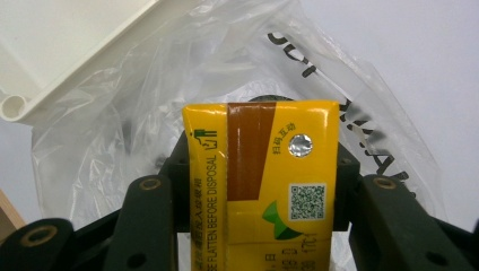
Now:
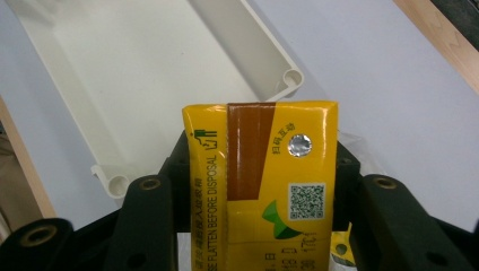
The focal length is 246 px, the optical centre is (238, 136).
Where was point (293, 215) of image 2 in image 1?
moved
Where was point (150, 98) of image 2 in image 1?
[72, 35]
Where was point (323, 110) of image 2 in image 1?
moved
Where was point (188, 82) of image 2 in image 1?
[110, 10]
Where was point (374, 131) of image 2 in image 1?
[329, 20]
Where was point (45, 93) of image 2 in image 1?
out of view
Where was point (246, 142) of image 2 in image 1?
moved
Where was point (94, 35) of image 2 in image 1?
out of view
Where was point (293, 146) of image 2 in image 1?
moved
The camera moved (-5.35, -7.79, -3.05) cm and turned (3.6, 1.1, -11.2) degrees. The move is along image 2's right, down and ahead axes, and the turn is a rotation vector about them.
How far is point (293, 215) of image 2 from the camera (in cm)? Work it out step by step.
In image 1: it moved, so can't triangulate
Estimated depth ≈ 7.4 cm
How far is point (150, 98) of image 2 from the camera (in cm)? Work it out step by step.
In image 1: (72, 35)
Lens distortion: small
With the camera's turn undone = (72, 35) rotated by (-3.6, -1.1, 11.2) degrees = (91, 21)
Shift in y = 21 - 98 = -77 px
Pixels from centre = 21 - 136 = -115 px
Depth = (focal length · move down - pixels from centre · move ahead) / shift = (246 · (-7.79) - (-115) · (-3.05)) / (-77) = (-1916.34 - 350.75) / (-77) = -2267.09 / (-77) = 29.4 cm
